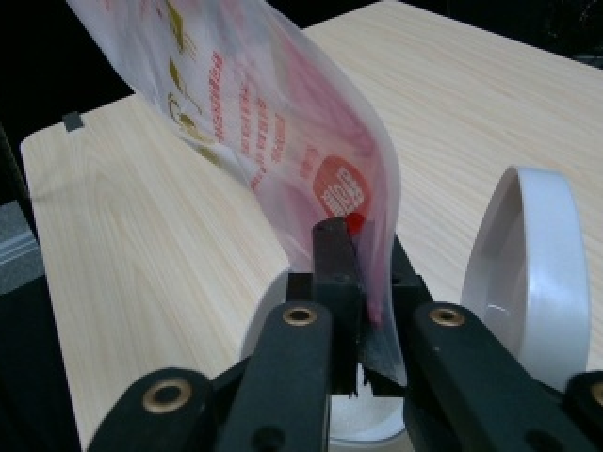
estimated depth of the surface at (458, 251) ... 12 inches.
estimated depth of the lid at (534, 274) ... 3 inches.
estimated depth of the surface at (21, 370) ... 15 inches.
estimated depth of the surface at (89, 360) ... 11 inches.
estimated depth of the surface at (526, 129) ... 16 inches.
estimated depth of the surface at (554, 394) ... 3 inches.
